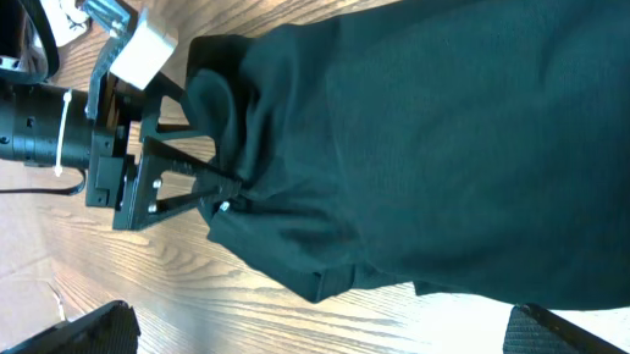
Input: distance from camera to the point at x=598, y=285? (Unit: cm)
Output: 20.0 centimetres
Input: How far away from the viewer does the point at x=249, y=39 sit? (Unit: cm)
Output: 31.4 centimetres
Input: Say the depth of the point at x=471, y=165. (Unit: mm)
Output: 216 millimetres
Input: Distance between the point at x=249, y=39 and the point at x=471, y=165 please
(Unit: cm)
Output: 19.8 centimetres
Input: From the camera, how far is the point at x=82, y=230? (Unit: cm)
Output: 67.6 centimetres
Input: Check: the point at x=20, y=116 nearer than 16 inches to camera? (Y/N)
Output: Y
